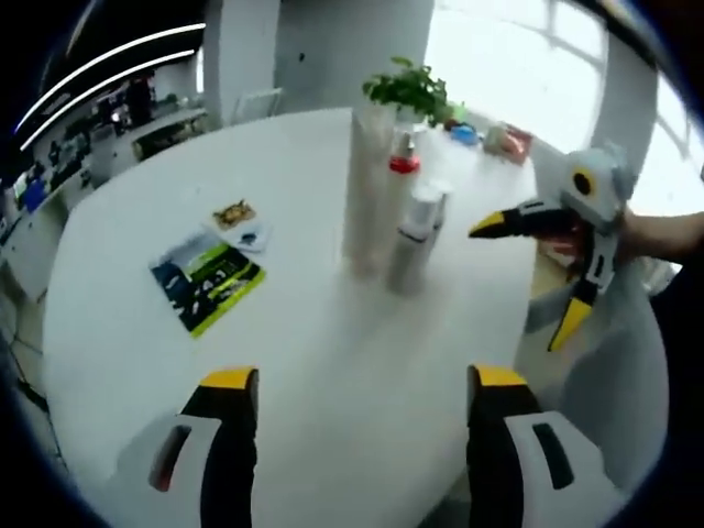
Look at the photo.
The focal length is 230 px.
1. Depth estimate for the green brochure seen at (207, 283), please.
24.1 centimeters.
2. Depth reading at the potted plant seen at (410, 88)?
69.3 centimeters.
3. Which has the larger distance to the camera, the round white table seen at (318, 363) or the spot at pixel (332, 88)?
The spot at pixel (332, 88).
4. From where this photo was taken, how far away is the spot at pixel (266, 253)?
29.1 centimeters.
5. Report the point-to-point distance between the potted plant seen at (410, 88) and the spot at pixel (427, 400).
95.2 centimeters.
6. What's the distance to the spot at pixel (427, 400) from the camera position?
18.3 centimeters.
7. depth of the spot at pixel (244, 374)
9.3 centimeters.
